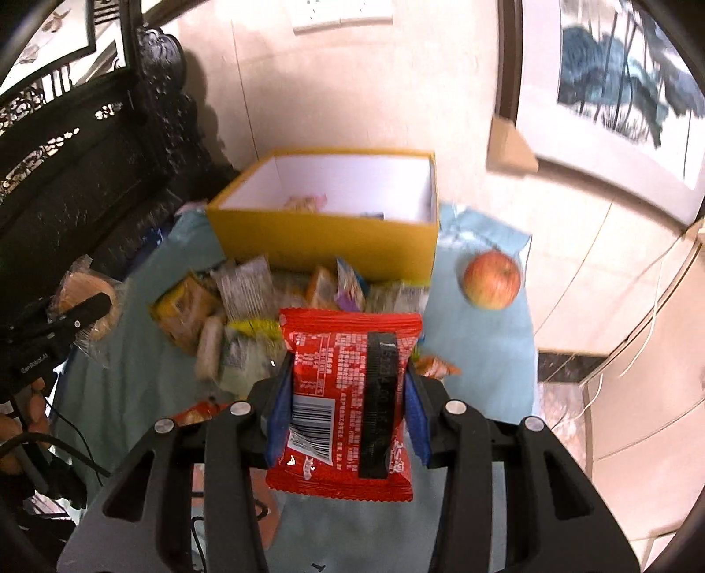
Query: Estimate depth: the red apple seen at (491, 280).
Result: Roughly 29.6 centimeters from the viewpoint.
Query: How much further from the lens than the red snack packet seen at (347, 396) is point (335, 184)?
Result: Something like 41.7 centimeters.
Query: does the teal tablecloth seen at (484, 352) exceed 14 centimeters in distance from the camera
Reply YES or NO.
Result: YES
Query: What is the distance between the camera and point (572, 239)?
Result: Its depth is about 45.8 centimeters.
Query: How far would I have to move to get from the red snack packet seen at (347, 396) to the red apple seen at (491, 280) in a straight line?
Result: That's roughly 27.0 centimeters.
